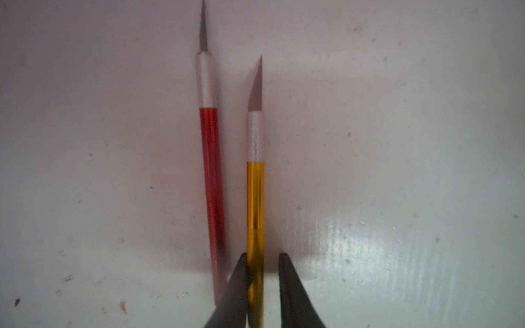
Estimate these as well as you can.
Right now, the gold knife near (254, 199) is 3.8 centimetres from the gripper tips.
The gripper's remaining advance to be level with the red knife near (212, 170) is 1.0 centimetres.
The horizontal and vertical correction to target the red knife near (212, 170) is 2.3 centimetres left and 4.7 centimetres up.
